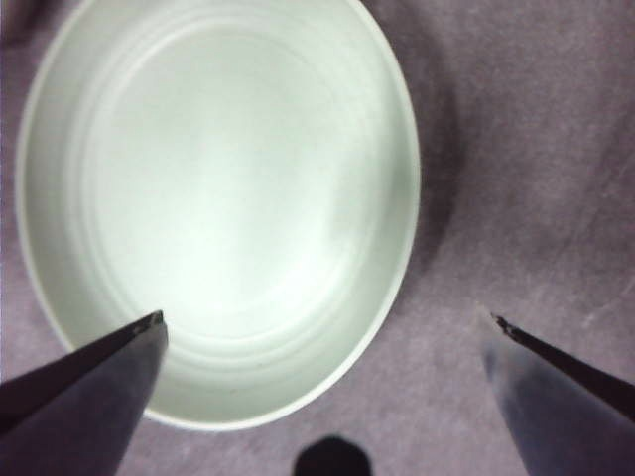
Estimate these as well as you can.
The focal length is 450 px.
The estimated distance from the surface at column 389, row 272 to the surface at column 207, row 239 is 3.5 inches.
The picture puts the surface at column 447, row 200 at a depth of 6.8 inches.
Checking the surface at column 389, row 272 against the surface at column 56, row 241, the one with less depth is the surface at column 389, row 272.
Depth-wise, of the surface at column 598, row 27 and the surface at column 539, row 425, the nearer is the surface at column 539, row 425.
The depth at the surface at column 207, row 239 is 8.0 inches.
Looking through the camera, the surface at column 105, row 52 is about 8.1 inches away.
